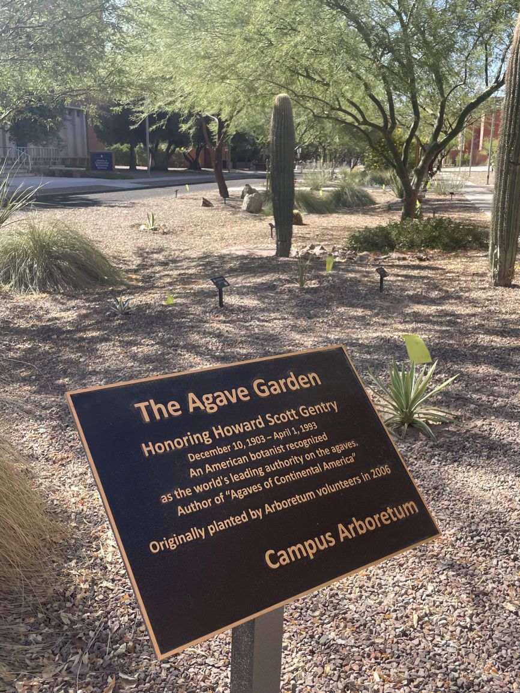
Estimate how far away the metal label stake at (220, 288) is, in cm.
714.1
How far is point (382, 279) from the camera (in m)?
7.977
